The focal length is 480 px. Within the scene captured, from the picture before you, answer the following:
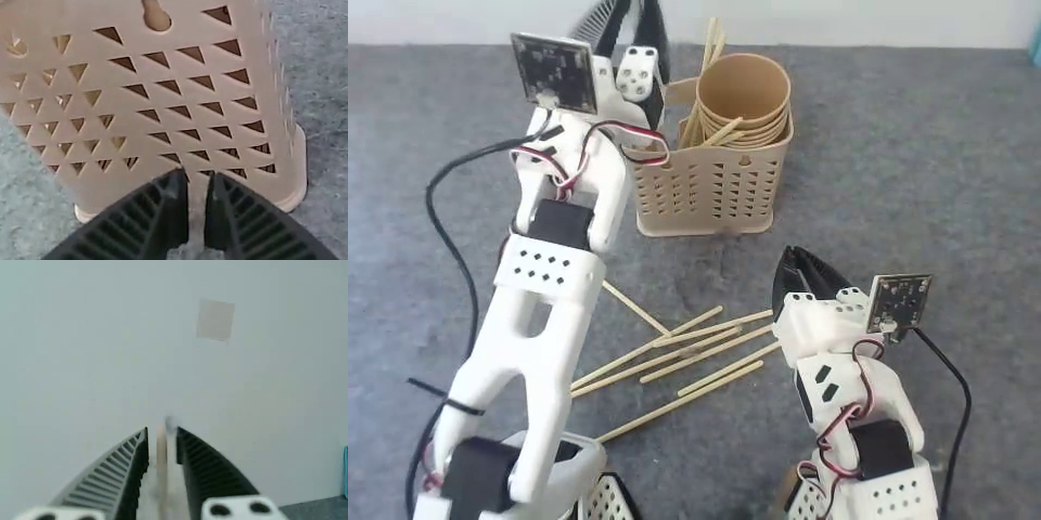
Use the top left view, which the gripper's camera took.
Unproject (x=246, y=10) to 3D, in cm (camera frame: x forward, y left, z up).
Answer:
(19.2, -2.9, 4.9)

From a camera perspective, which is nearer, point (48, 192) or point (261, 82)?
point (261, 82)

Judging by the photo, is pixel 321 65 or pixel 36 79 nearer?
pixel 36 79

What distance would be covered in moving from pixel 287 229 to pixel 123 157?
0.583 feet

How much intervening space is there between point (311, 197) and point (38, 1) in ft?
0.545

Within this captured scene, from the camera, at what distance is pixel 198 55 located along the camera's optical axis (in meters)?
0.213

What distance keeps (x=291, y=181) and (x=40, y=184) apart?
0.168 metres

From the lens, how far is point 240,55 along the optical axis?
207mm

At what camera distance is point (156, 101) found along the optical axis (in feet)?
0.774

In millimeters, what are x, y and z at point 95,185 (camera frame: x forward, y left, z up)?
(293, 45, -32)

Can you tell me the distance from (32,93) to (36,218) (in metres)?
0.100

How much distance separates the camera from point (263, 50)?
0.206 metres

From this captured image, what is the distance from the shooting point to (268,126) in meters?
0.236

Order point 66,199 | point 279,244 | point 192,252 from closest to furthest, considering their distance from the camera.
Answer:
point 279,244 < point 192,252 < point 66,199

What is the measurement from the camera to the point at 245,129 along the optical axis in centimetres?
23.9

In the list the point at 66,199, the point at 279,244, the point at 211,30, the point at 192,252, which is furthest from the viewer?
the point at 66,199

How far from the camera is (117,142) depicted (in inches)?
10.59

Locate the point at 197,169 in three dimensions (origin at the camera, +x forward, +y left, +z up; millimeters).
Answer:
(270, -13, -22)

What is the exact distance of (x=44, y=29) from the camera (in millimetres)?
214

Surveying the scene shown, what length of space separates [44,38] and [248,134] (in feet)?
0.348

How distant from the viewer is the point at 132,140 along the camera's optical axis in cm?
26.2

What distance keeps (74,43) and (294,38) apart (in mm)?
212

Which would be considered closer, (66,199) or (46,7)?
(46,7)
